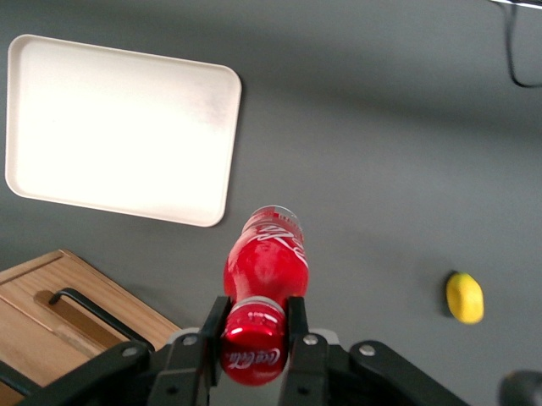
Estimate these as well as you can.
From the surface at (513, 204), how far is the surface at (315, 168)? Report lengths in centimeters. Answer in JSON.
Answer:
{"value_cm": 34.8}
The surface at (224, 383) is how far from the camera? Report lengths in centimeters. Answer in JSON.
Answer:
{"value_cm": 61.9}
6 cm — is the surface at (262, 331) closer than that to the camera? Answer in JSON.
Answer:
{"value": false}
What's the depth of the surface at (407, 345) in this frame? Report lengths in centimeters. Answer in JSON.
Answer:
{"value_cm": 60.1}
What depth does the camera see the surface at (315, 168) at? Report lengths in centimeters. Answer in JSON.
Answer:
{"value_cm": 55.3}
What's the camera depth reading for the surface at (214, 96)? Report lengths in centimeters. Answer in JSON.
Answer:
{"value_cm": 53.6}
